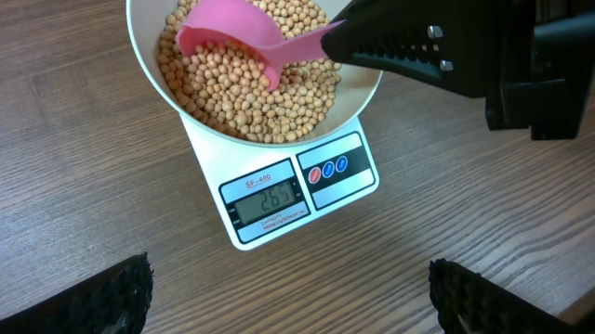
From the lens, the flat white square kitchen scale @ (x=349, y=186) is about 28.7 cm away.
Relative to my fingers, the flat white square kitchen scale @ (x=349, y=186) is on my right.
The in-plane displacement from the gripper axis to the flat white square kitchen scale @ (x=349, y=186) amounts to 4.8 cm right and 7.0 cm down.
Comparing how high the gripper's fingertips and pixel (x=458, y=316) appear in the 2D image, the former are higher.
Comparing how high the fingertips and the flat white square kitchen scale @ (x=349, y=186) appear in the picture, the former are lower.
